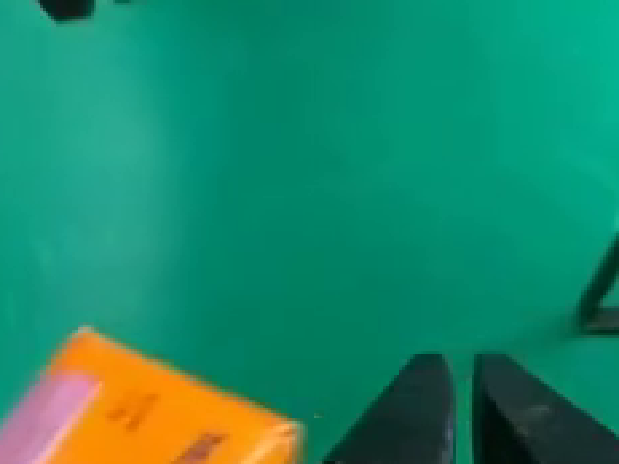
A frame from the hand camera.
Prompt: Which object lies further away from the lens, the spot at column 111, row 288 or the spot at column 129, row 6? Reply in plain English.
Response: It would be the spot at column 129, row 6.

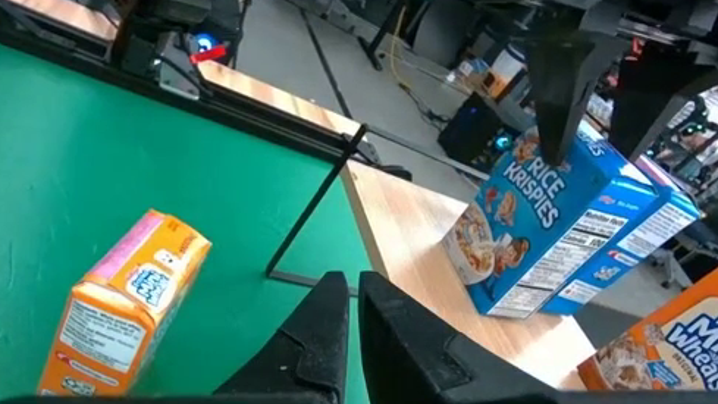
Prompt: Which object lies further away from the lens, the spot at column 334, row 147 or the spot at column 2, row 2? Reply in plain English.
Response: It would be the spot at column 334, row 147.

